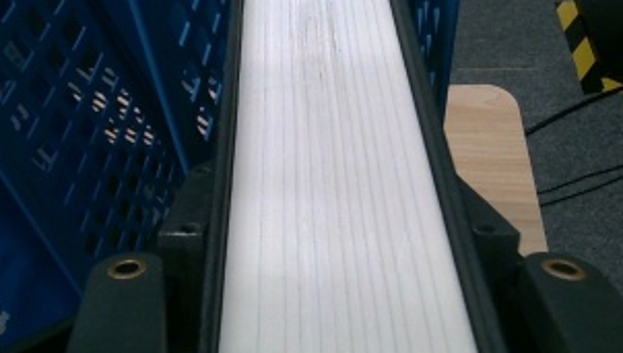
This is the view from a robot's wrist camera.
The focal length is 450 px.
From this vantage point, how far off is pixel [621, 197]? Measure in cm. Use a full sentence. Along the camera's viewing axis, pixel [621, 197] is 98.0 cm out.
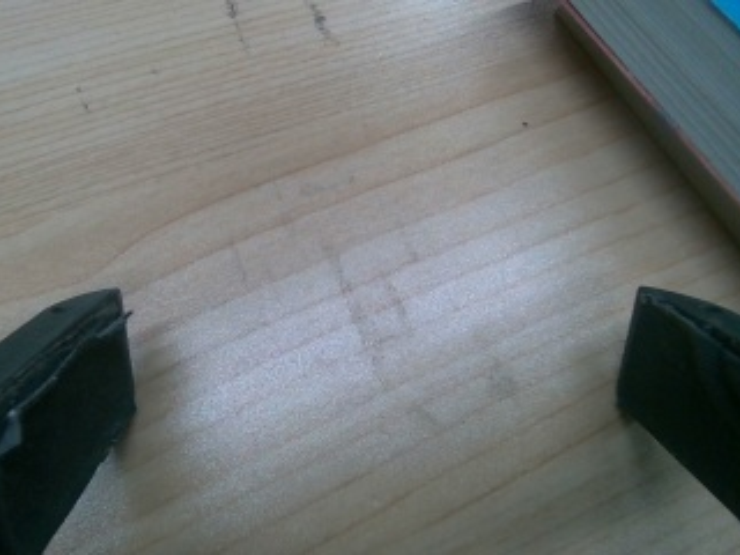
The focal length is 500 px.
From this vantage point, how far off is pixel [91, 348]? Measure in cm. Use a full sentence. Along the camera's viewing axis, pixel [91, 348] is 7.0 cm out.
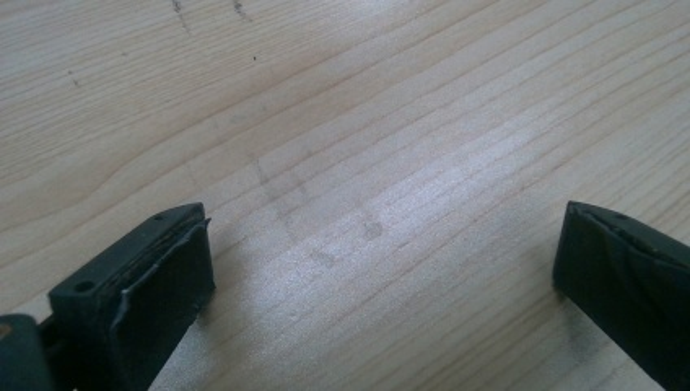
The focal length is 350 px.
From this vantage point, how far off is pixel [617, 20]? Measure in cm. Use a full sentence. Along the camera's viewing axis, pixel [617, 20] is 13.2 cm out.
